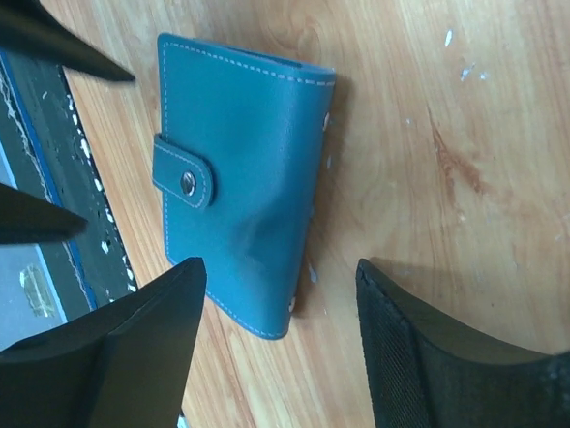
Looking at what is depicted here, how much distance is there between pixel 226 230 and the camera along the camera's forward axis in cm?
16.2

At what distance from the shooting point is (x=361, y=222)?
14.6 cm

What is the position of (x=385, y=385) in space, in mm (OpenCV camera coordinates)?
(23, 40, 96)

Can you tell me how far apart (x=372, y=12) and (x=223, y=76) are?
0.052m

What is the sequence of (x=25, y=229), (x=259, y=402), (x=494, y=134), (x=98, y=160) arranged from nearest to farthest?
(x=494, y=134) → (x=25, y=229) → (x=259, y=402) → (x=98, y=160)

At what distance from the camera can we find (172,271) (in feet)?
0.420

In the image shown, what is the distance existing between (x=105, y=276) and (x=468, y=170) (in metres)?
0.244

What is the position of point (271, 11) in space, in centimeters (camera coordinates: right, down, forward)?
(-0.5, -7.2, 14.6)

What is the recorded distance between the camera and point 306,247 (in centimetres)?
16.5

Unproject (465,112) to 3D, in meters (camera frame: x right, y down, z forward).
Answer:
(0.051, -0.028, 0.115)

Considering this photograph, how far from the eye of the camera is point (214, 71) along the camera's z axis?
14.2cm

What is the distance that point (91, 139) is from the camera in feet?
0.809

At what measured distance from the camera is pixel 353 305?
0.158 m

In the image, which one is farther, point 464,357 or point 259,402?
point 259,402

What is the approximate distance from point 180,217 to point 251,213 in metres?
0.044

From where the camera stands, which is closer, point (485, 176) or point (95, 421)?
point (95, 421)

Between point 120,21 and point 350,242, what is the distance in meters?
0.154

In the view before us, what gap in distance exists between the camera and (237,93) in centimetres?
13.8

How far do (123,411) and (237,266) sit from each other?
87mm

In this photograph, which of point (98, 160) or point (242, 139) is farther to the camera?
point (98, 160)

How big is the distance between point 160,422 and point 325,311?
0.082m

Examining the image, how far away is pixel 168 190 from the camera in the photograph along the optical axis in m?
0.175

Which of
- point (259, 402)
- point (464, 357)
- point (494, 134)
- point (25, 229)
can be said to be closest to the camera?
point (464, 357)
